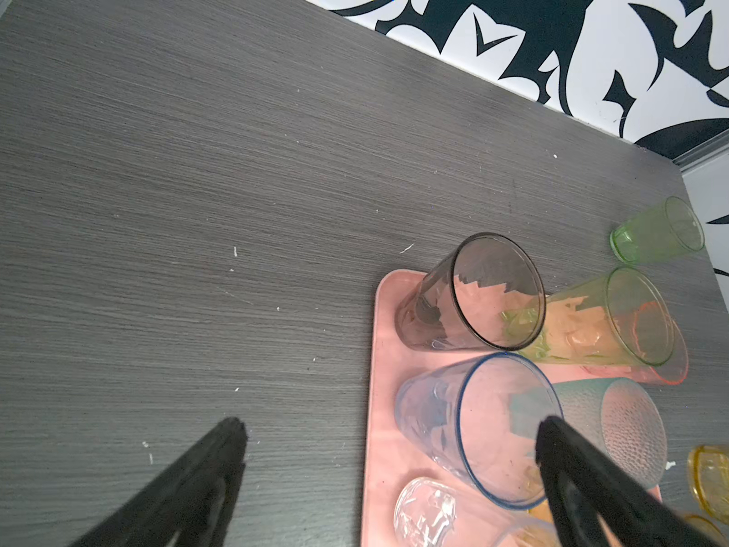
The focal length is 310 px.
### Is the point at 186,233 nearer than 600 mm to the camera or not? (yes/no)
yes

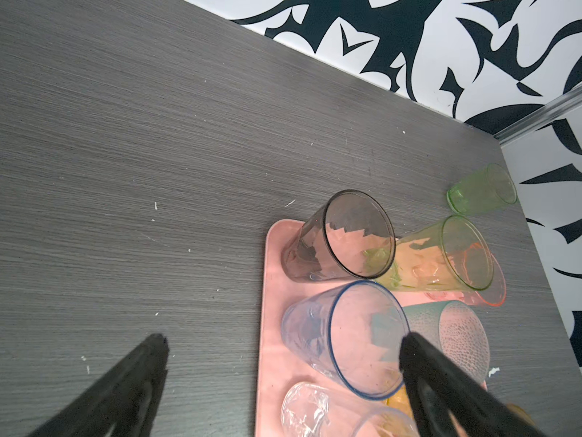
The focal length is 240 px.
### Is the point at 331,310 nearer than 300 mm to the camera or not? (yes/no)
yes

